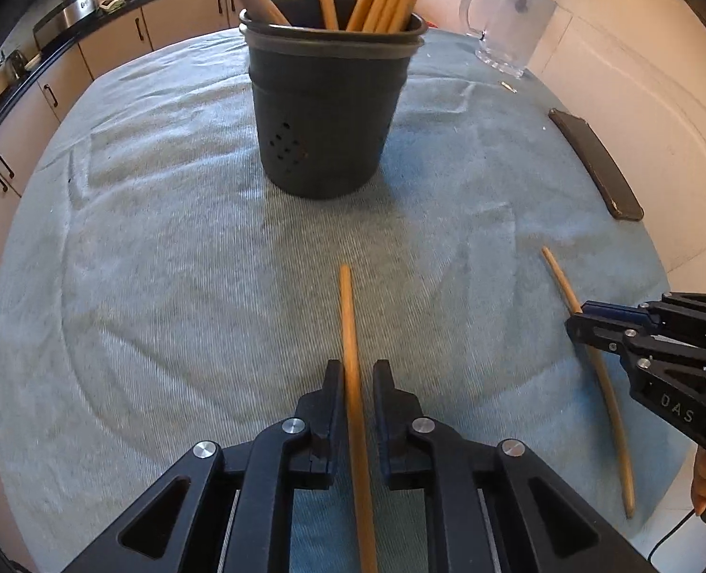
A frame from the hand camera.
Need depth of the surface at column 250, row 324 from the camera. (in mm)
134 millimeters

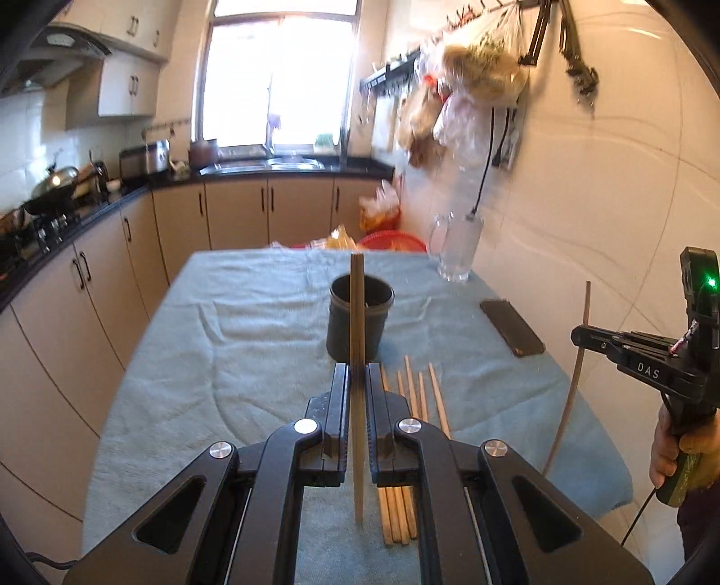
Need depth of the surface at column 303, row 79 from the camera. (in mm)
1539 millimeters

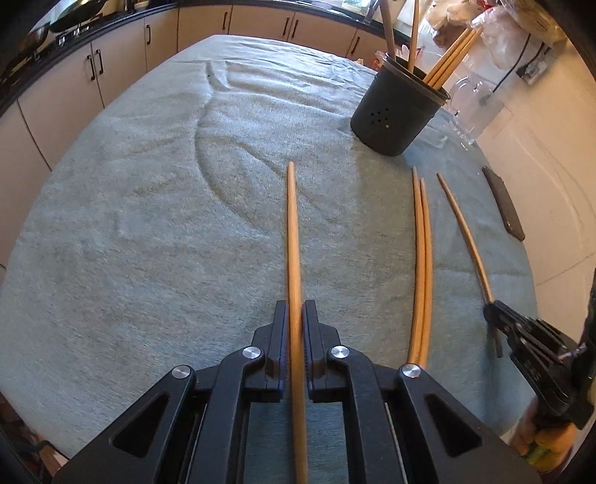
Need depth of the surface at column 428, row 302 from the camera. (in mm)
159 millimeters

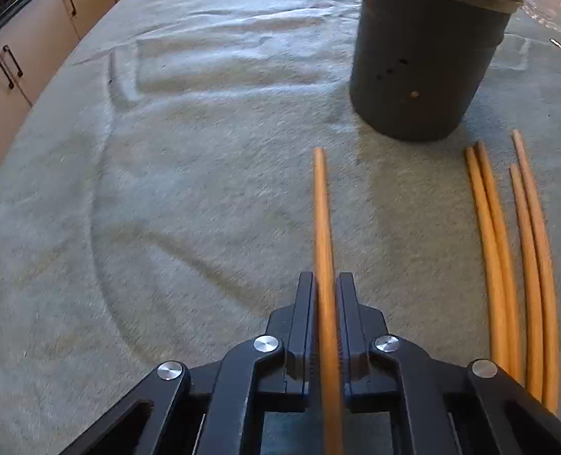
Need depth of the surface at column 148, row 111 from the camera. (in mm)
195 millimeters

